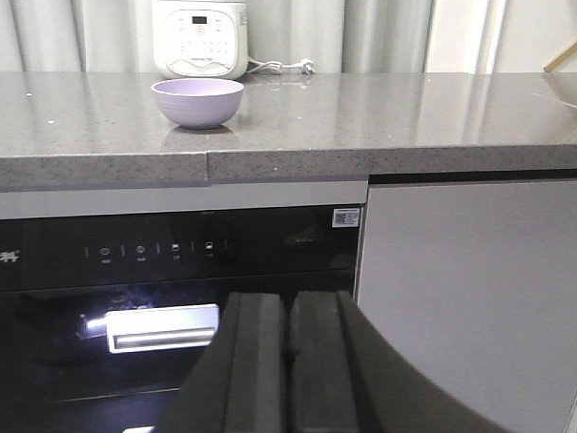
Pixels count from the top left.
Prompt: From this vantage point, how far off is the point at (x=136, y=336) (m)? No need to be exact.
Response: ~0.73 meters

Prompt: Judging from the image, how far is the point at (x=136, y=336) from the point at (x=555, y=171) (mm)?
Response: ~679 millimeters

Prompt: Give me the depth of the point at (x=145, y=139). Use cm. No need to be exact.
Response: ~65 centimeters

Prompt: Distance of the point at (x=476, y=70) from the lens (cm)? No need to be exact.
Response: ~126 centimeters

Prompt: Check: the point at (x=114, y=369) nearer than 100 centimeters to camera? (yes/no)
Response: yes

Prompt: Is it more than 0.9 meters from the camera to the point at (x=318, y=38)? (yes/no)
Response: yes

